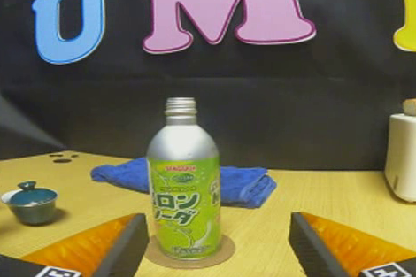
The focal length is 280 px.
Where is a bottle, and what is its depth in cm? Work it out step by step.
Pixel: (184, 185)
Endpoints: (148, 182), (219, 176)
Size in the image = √((219 - 148)² + (182 - 176)²) = 71 px
Real size ≈ 6.7 cm
Distance from the camera = focal length × real size / size in the image = 280 × 6.7 / 71 = 26.4 cm
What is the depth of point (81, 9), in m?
0.637
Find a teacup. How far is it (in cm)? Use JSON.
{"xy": [31, 202], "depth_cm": 30.0}
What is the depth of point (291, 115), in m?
0.582
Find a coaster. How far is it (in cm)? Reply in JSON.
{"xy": [193, 263], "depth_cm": 25.9}
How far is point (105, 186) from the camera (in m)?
0.519
